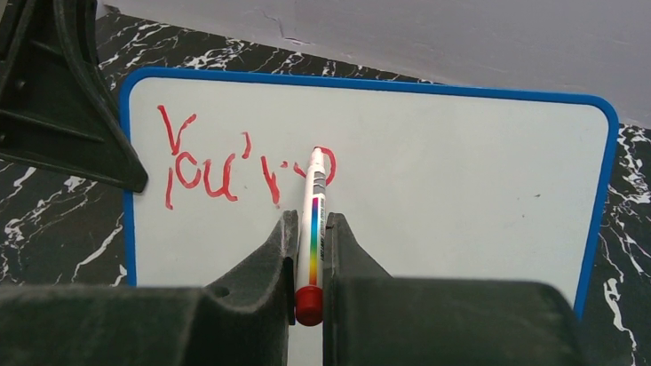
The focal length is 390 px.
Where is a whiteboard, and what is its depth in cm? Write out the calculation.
Location: (466, 187)
Edges: (149, 175), (602, 206)
Span in pixels = √((602 − 149)² + (206 − 175)²) = 454 px
Real span ≈ 27.6 cm
Depth = focal length × real span / span in pixels = 390 × 27.6 / 454 = 23.7 cm
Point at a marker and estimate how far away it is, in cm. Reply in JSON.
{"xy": [314, 236], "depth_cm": 12.7}
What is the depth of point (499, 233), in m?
0.245
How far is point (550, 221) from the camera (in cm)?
24.3
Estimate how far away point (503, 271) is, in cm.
24.8
